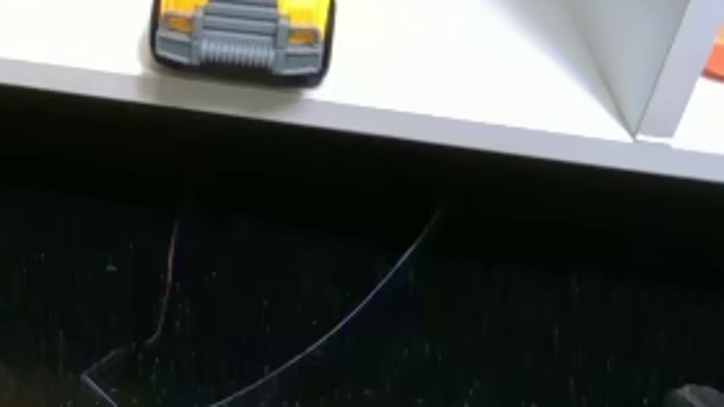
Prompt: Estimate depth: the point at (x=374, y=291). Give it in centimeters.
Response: 36.3

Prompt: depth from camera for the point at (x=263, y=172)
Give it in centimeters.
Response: 41.9

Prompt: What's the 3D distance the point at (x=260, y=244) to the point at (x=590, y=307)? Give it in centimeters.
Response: 14.1

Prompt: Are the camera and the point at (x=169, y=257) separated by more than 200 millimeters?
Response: Yep

